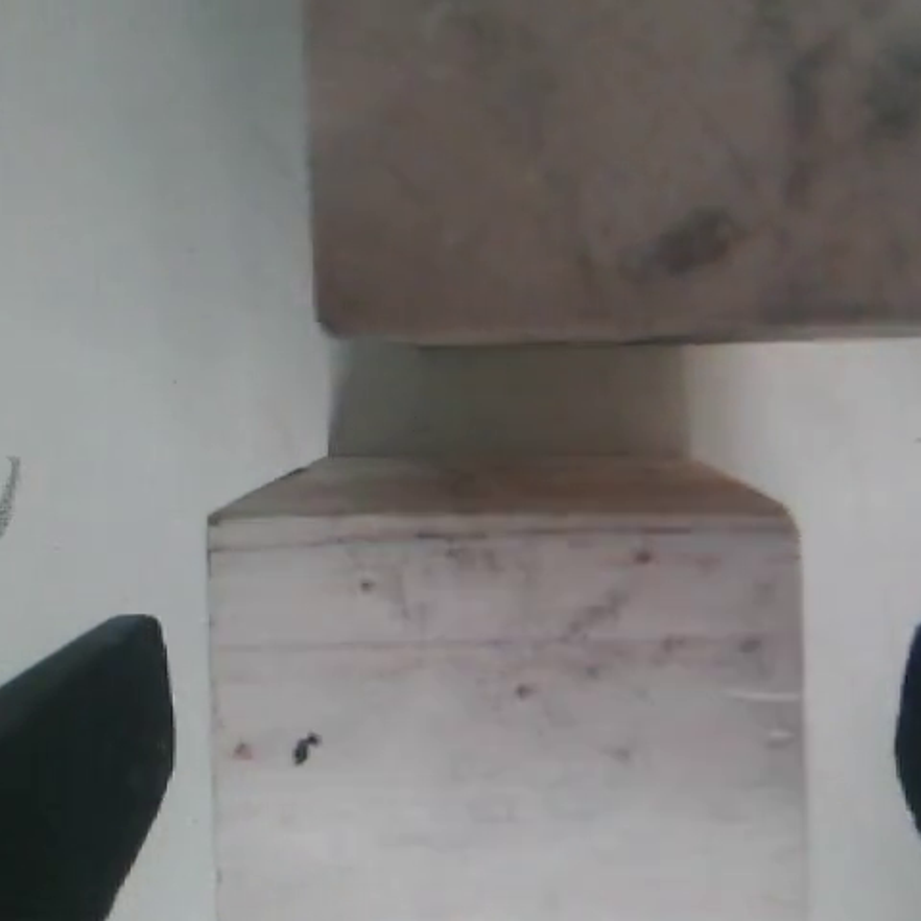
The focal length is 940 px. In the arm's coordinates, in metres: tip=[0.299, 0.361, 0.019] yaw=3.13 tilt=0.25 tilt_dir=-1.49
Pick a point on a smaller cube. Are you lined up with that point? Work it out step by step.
Smaller cube: at (501, 655)
Spot straight below the gripper: (530, 679)
Offset right in the image ≈ -0.002 m
Offset up in the image ≈ 0.014 m
Image right, in the arm's axes = (cos(yaw), sin(yaw)) = (cos(3.13), sin(3.13)) = (-1.000, 0.012)
Image up, in the arm's axes = (-sin(yaw), cos(yaw)) = (-0.012, -1.000)
Move = offset right × image right + offset up × image up = -0.002 × (-1.000, 0.012) + 0.014 × (-0.012, -1.000) = (0.002, -0.014) m
Goal = tip + move = (0.299, 0.361) + (0.002, -0.014) = (0.301, 0.347) m
Distance to move = √(0.002² + (-0.014)²) = 0.014 m
Lined up (within 0.02 m)? 0.014 < 0.02, so yes
